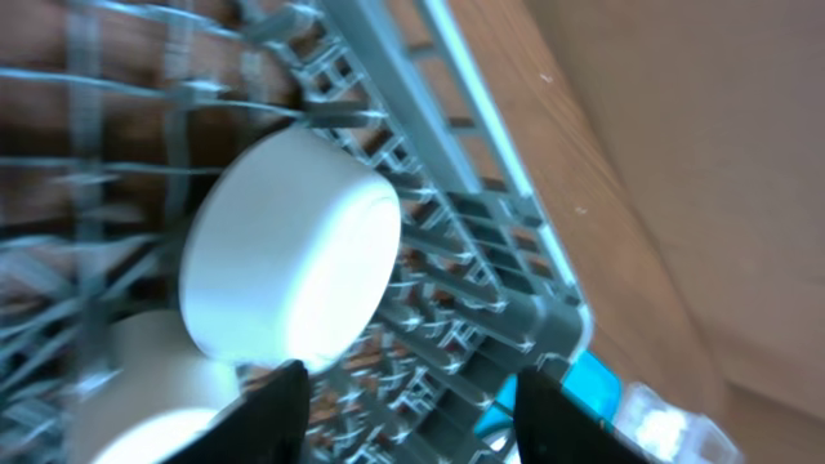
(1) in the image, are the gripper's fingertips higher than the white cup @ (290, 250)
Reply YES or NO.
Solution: NO.
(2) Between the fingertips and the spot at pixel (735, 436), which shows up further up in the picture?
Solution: In the picture, the fingertips appear further up.
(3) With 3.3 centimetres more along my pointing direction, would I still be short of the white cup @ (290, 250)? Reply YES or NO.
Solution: YES
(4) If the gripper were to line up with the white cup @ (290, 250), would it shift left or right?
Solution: Confirmed: left.
